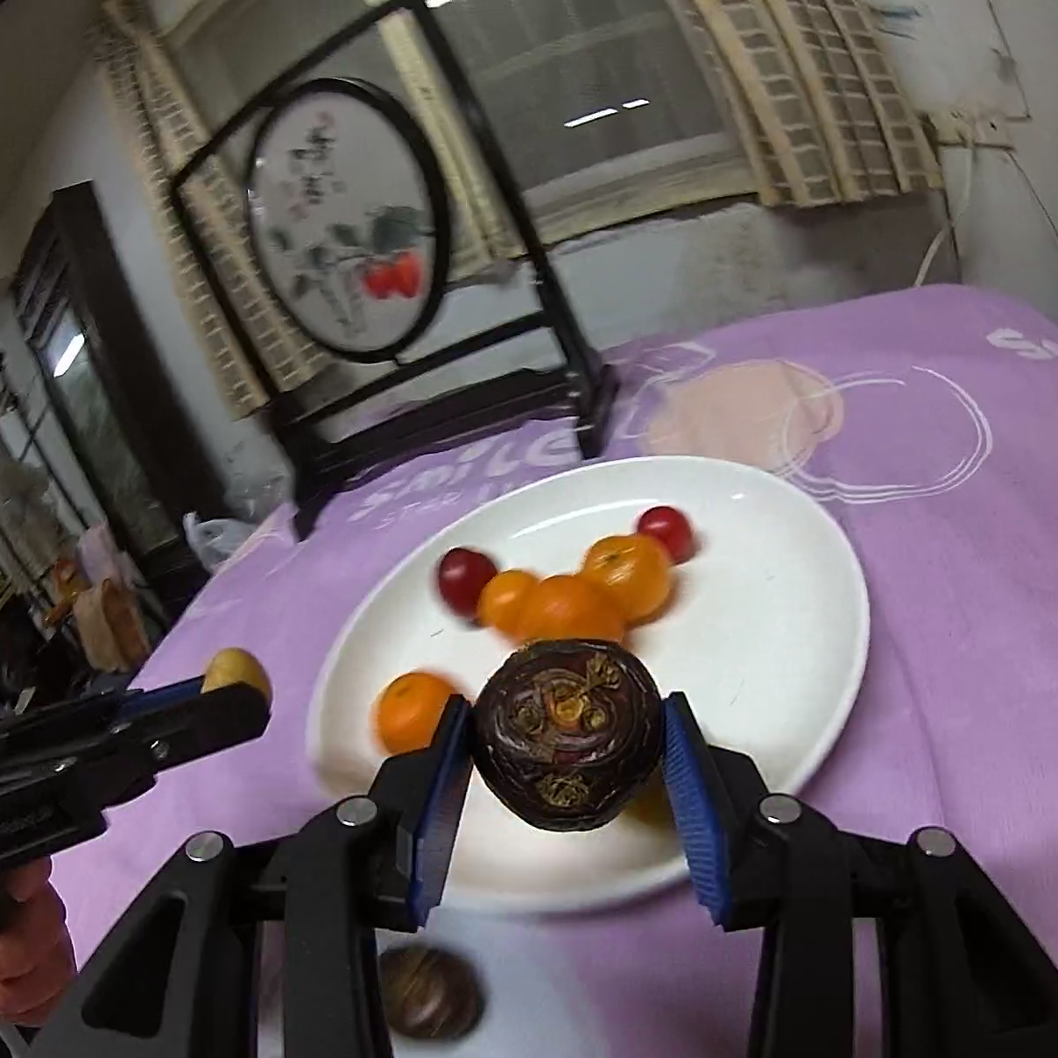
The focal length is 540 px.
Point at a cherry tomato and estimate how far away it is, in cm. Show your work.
Position in the image: (463, 571)
Edges: (448, 607), (475, 551)
Span in the image = √((475 - 448)² + (607 - 551)²) = 62 px
Actual span ≈ 3.3 cm
Depth = focal length × actual span / span in the image = 540 × 3.3 / 62 = 28.7 cm
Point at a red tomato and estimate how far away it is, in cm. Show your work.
Position in the image: (663, 524)
Edges: (646, 511), (694, 551)
Span in the image = √((694 - 646)² + (551 - 511)²) = 62 px
Actual span ≈ 3.1 cm
Depth = focal length × actual span / span in the image = 540 × 3.1 / 62 = 27.0 cm
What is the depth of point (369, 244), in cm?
38.4
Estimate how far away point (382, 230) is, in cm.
36.7
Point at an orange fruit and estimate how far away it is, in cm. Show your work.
Position in the image: (629, 567)
Edges: (602, 540), (664, 603)
Span in the image = √((664 - 602)² + (603 - 540)²) = 88 px
Actual span ≈ 4.1 cm
Depth = focal length × actual span / span in the image = 540 × 4.1 / 88 = 25.2 cm
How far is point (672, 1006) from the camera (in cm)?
12.1
